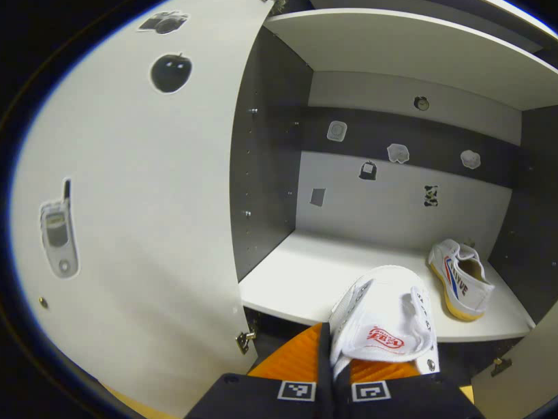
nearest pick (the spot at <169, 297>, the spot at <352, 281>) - The spot at <169, 297>
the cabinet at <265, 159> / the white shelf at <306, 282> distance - 22 centimetres
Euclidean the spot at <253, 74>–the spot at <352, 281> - 36 centimetres
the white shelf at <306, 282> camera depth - 31 centimetres
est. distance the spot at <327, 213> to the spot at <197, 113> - 38 centimetres
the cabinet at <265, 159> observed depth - 33 centimetres
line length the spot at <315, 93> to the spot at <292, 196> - 27 centimetres
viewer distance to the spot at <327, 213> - 48 centimetres
